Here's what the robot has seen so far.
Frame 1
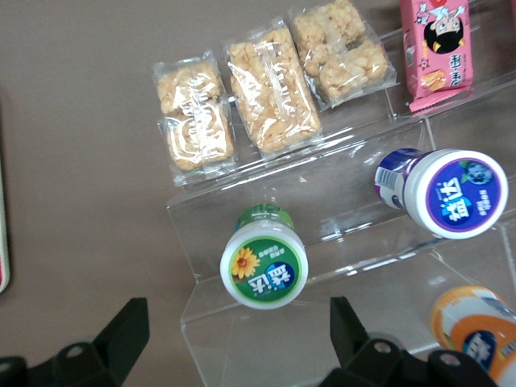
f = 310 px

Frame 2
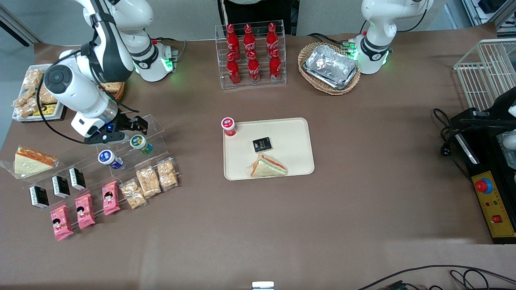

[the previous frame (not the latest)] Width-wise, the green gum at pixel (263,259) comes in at 2.1 inches.
